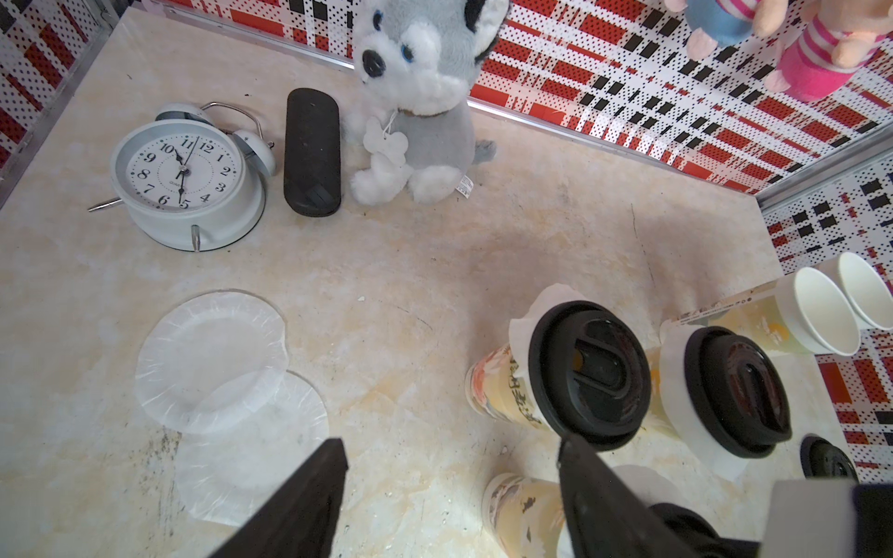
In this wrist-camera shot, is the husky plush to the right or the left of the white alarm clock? Right.
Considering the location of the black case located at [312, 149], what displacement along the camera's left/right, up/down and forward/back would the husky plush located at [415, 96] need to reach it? Left by 12.5 centimeters, down by 1.4 centimeters and forward by 8.0 centimeters.
